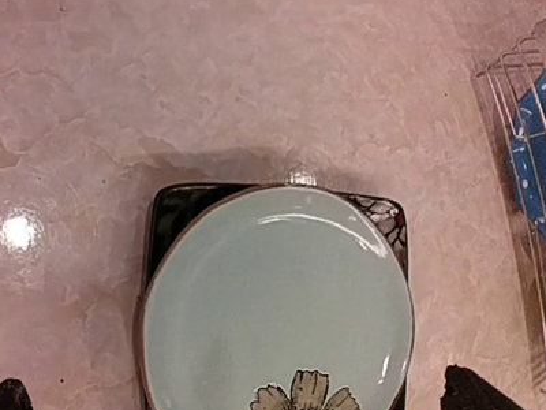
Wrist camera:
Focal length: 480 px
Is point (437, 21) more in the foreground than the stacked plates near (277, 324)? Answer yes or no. No.
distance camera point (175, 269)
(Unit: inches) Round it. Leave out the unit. 10
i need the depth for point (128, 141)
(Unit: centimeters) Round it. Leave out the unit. 30
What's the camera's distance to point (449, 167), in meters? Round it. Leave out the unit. 0.43
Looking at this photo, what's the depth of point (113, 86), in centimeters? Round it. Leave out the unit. 30
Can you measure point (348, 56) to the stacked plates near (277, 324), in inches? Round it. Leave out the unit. 9
